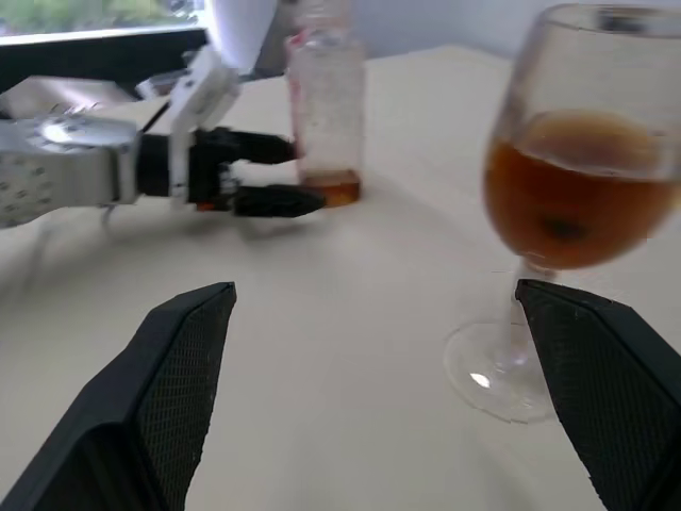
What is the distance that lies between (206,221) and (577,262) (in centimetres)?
27.9

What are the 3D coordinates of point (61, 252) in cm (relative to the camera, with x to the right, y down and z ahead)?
(-21.4, -0.2, 32.2)

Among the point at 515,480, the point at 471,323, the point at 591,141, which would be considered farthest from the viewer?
the point at 471,323

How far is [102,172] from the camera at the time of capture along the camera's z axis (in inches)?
11.60

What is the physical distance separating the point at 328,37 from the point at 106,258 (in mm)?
232

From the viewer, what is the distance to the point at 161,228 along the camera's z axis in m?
0.346

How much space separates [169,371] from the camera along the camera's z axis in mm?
66

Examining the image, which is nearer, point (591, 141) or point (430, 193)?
point (591, 141)

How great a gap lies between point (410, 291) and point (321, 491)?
14.1cm

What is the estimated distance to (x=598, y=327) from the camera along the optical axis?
0.240 feet

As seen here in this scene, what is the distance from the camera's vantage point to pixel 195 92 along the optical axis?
0.290m

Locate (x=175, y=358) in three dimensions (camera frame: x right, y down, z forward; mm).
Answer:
(-26, 17, 68)

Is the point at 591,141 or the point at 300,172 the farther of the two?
the point at 300,172

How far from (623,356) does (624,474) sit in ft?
0.061

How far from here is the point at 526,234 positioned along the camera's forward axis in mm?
169

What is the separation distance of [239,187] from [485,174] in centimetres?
20.4

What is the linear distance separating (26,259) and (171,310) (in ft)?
1.037

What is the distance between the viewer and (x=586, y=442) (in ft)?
0.248

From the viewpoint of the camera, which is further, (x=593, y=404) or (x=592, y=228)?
(x=592, y=228)

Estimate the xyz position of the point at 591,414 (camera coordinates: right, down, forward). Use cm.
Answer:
(4.6, 2.9, 7.5)

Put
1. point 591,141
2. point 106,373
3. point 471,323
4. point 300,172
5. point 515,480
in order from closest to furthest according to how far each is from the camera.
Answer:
point 106,373 → point 591,141 → point 515,480 → point 471,323 → point 300,172

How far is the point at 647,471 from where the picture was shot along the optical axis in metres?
0.062

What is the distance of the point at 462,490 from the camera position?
18.2cm
